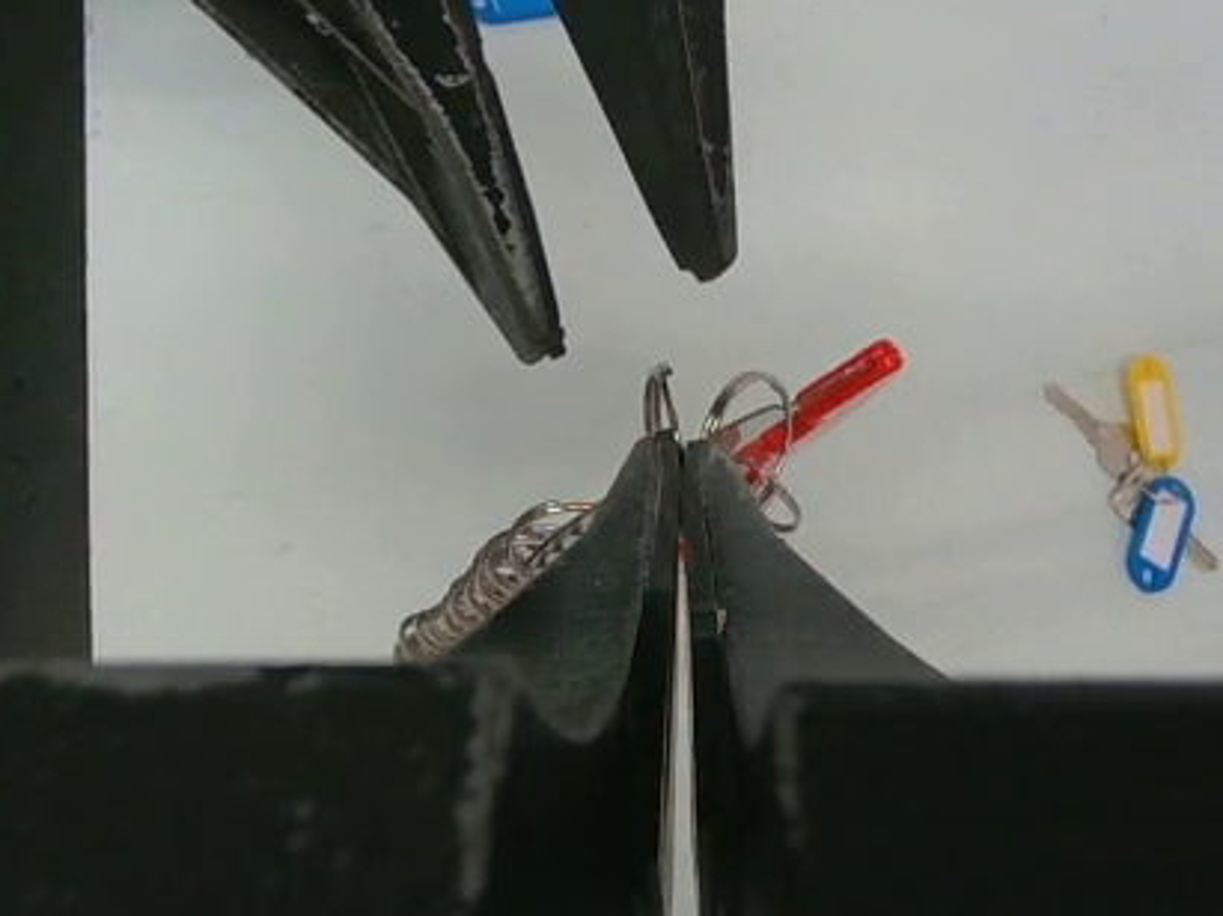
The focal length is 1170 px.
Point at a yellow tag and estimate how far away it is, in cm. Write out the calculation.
Location: (1150, 391)
Edge pixels: (1144, 357), (1164, 471)
Apparent size = sqrt((1164 - 1144)^2 + (471 - 357)^2) = 116 px
Real size: about 4.8 cm
Distance from the camera = focal length * real size / apparent size = 1170 * 4.8 / 116 = 48.4 cm
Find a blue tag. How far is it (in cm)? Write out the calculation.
Location: (1164, 518)
Edge pixels: (1144, 589), (1175, 480)
Apparent size = sqrt((1175 - 1144)^2 + (589 - 480)^2) = 113 px
Real size: about 4.7 cm
Distance from the camera = focal length * real size / apparent size = 1170 * 4.7 / 113 = 48.7 cm
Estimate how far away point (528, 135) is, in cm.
45.8
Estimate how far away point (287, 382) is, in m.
0.394
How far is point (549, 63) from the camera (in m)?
0.473
